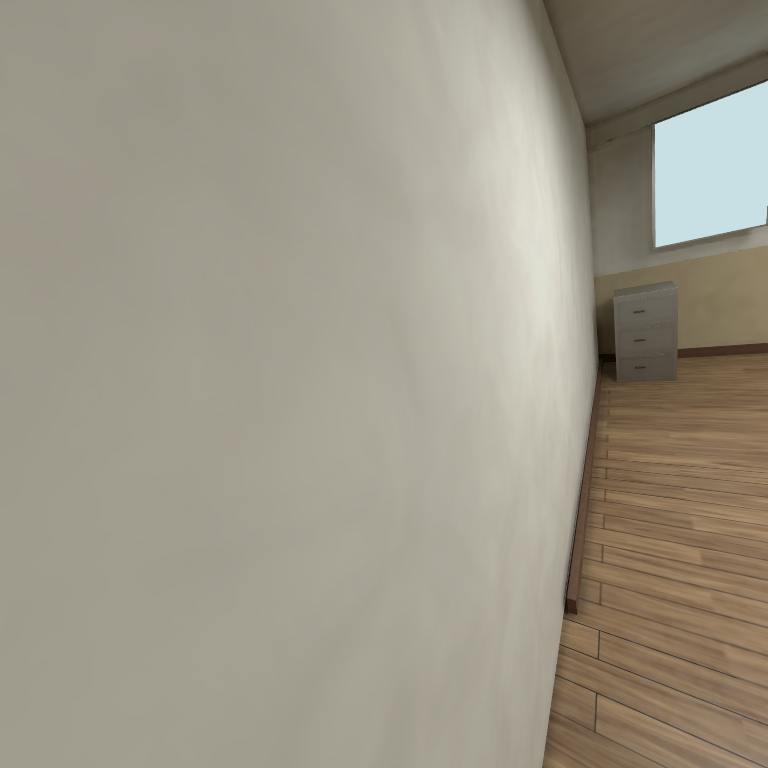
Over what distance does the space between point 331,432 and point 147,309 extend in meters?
0.219

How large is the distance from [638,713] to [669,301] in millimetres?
3730

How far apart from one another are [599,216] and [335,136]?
5.178m

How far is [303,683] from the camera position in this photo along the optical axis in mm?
350

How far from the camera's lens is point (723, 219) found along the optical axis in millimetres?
3616

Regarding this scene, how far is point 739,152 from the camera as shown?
3389 millimetres

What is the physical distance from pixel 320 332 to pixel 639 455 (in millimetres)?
3245

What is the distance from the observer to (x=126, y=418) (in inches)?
9.15

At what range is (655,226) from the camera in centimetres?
393.3

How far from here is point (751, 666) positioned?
4.387 ft

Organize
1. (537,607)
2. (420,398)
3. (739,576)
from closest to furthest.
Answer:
(420,398), (537,607), (739,576)

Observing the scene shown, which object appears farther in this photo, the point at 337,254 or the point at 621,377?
the point at 621,377

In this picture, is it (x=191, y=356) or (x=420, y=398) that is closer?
(x=191, y=356)

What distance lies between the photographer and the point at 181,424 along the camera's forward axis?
0.856 feet

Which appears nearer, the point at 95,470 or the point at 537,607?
the point at 95,470

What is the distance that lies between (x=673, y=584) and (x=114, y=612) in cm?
241.0

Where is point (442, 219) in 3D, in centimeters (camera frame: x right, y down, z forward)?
(11.8, -33.1, 66.1)

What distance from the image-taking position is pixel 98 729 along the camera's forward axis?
21.5cm

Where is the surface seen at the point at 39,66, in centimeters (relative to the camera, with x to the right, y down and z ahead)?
(-21.2, -19.6, 20.2)

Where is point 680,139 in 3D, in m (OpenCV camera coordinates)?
(3.226, -2.660, 3.573)

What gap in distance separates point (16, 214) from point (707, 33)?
14.311 feet

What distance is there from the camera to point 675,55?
8.914ft

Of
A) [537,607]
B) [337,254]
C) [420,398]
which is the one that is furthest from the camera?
[537,607]
